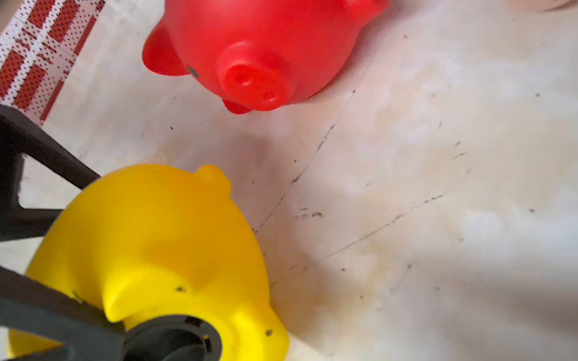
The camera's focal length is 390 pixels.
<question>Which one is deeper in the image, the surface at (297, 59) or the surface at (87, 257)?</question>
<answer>The surface at (297, 59) is the more distant one.</answer>
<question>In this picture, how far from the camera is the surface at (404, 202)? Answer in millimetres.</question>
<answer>The camera is 180 mm from the surface at (404, 202).</answer>
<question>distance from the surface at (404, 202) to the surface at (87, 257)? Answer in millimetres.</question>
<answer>131 mm or so.</answer>
